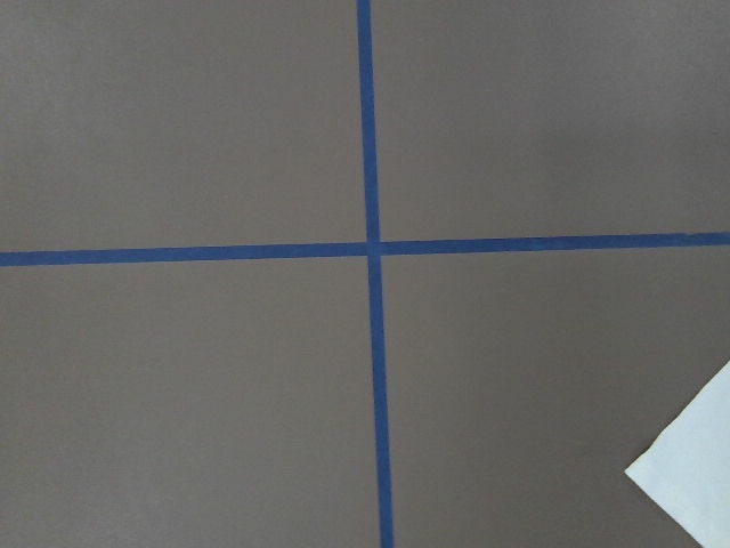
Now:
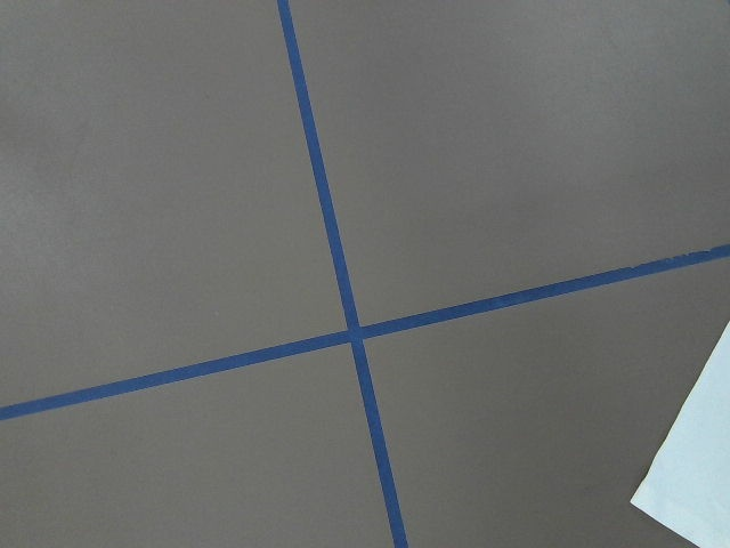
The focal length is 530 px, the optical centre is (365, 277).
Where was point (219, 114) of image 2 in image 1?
out of view
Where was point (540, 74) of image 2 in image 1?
out of view
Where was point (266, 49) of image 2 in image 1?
out of view
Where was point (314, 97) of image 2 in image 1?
out of view
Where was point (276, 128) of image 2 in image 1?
out of view
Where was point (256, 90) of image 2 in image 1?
out of view
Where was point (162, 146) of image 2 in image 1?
out of view
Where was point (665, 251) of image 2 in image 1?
out of view
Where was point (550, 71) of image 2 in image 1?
out of view
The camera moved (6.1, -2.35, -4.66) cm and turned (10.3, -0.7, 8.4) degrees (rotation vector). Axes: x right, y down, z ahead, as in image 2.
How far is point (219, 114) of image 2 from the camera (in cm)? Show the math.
Match in image 1: out of view, so can't triangulate
Depth ≈ 45.7 cm
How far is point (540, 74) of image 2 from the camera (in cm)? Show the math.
Match in image 1: out of view, so can't triangulate
Depth ≈ 46.4 cm
